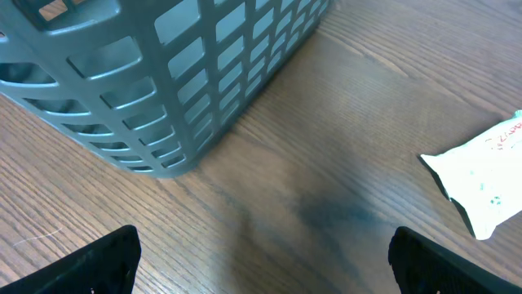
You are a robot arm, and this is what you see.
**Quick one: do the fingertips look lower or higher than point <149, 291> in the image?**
Higher.

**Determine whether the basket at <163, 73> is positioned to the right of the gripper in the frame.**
No.

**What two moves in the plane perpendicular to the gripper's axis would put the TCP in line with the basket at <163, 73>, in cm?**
Left by 4.6cm, then up by 4.9cm.

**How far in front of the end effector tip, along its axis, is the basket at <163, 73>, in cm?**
5.6cm.

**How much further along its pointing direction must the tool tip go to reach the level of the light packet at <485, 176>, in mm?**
131mm.

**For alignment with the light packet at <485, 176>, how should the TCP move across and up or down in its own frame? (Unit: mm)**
Right by 202mm, then down by 56mm.

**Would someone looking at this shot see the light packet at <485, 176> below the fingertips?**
No.

